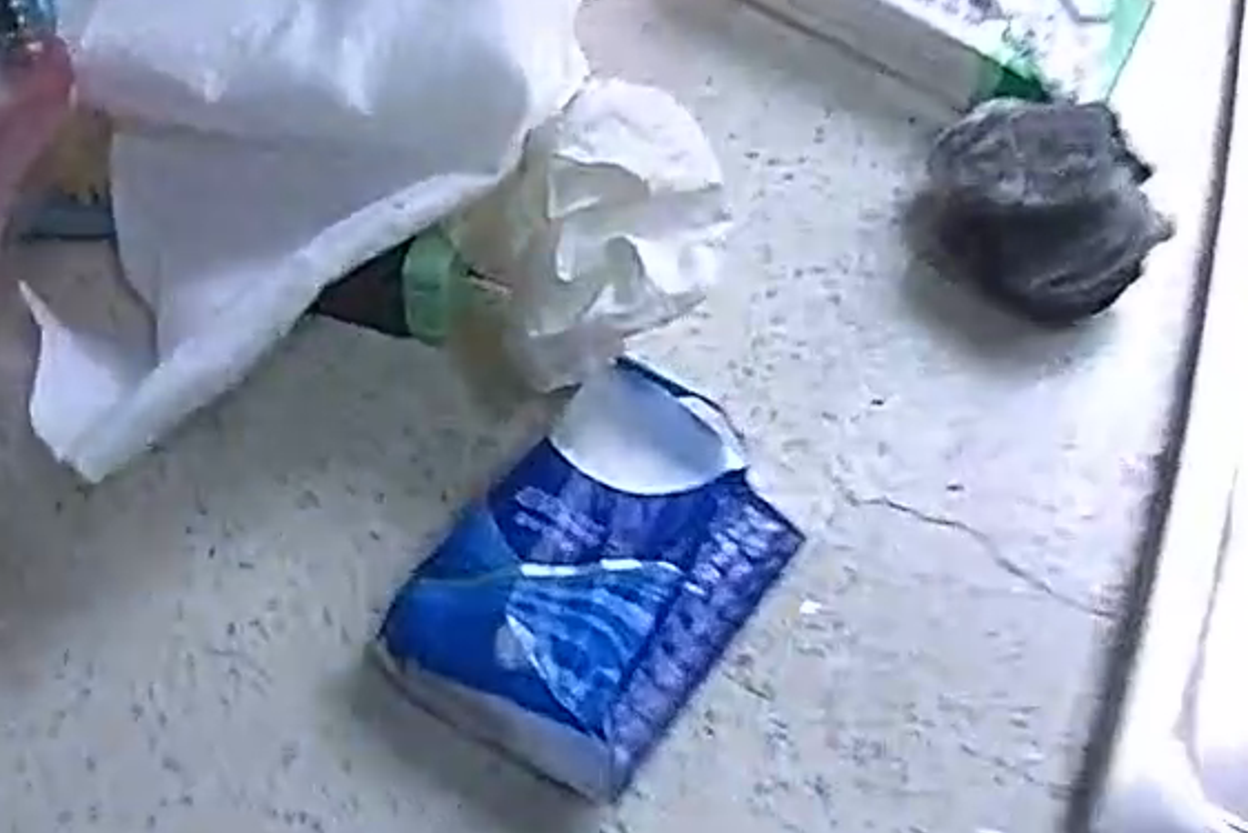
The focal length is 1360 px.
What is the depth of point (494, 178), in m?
0.248
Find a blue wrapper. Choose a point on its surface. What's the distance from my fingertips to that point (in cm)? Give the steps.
Where the fingertips would meet: pixel (580, 823), depth ≈ 13.1 cm
Blue wrapper: pixel (582, 603), depth ≈ 24.4 cm
Ahead = object depth - fingertip depth = 24.4 - 13.1 = 11.3 cm
Right of the fingertips ≈ 0.0 cm
Down from the fingertips ≈ -1.1 cm
Total distance = sqrt(ahead^2 + right^2 + down^2) = sqrt(11.3^2 + 0.0^2 + (-1.1)^2) = 11.4 cm
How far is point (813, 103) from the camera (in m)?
0.330
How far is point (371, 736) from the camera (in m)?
0.255
